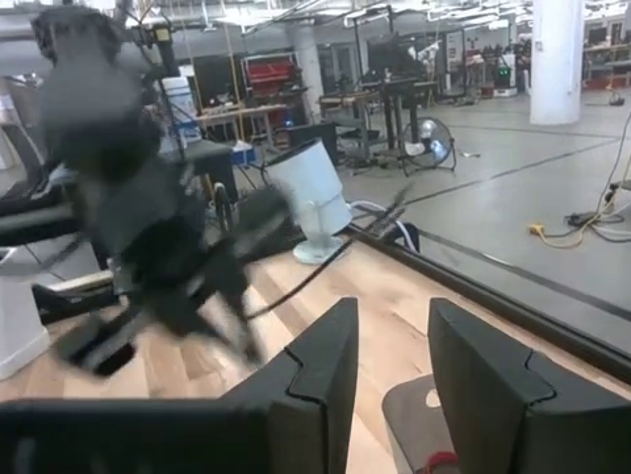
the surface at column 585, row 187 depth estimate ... 3.37 m
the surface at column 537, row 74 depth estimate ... 4.60 m
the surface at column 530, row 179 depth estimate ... 3.80 m
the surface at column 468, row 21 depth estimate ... 4.90 m
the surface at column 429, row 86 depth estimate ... 5.06 m
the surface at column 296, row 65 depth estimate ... 4.92 m
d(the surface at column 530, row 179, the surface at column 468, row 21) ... 2.30 m
